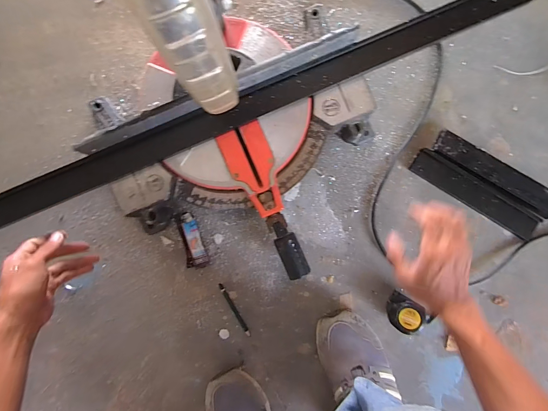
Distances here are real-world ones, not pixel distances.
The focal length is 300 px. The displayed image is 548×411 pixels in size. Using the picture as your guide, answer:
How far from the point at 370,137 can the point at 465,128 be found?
7.22 inches

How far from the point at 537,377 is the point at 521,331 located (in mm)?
82

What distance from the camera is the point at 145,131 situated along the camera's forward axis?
0.460 metres

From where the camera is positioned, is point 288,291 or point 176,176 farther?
point 288,291

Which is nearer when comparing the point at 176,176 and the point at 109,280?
the point at 176,176

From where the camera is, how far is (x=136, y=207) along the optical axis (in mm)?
480

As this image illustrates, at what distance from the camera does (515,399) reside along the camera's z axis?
339mm

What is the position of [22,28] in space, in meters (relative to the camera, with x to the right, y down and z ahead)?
(-0.442, -0.312, 0.544)

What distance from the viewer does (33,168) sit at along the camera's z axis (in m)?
0.554

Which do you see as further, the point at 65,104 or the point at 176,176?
the point at 65,104

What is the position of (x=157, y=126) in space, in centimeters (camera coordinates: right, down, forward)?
(-17.5, -11.8, 46.0)

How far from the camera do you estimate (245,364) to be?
1.836 ft

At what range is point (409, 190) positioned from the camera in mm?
552

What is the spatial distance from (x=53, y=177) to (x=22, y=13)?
319 millimetres

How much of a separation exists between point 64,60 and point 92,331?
0.487 m

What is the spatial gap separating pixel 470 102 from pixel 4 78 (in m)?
0.835

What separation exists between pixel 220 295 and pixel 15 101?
0.498m

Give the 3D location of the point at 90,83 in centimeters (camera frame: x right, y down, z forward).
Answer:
(-32.6, -21.6, 54.5)

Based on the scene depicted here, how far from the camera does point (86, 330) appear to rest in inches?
22.00

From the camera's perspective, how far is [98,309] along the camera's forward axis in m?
0.559

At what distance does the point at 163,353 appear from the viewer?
0.557 metres
